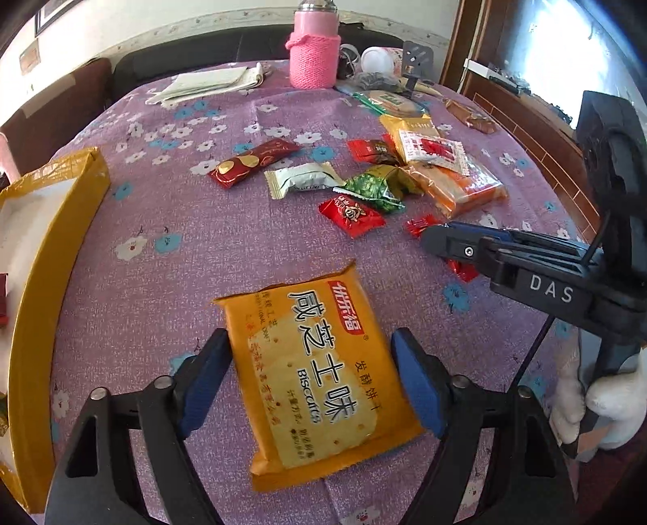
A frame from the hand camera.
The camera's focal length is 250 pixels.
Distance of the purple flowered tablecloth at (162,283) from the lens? 13.8 centimeters
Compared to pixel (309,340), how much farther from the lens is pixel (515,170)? 16.1 centimeters
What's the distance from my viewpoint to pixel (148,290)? 13.4 centimeters
